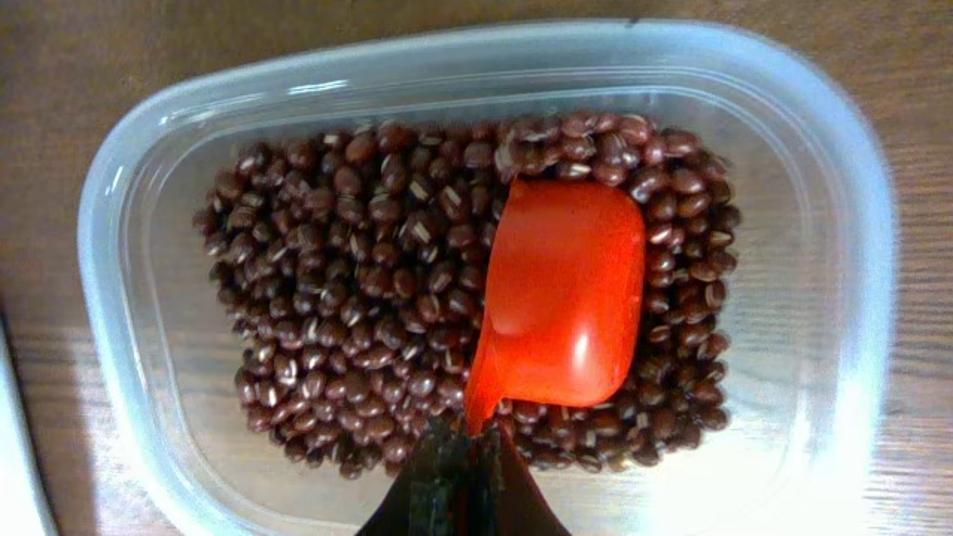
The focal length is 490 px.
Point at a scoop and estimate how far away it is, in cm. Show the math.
Position in the image: (568, 258)
Opposite edges: (544, 402), (584, 183)
Apparent size = √((584 - 544)² + (402 - 183)²) = 223 px
Real size ≈ 5.0 cm
Depth = focal length · real size / apparent size = 490 · 5.0 / 223 = 11.0 cm
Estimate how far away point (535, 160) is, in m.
0.11
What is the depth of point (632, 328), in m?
0.11
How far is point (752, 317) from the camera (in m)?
0.15
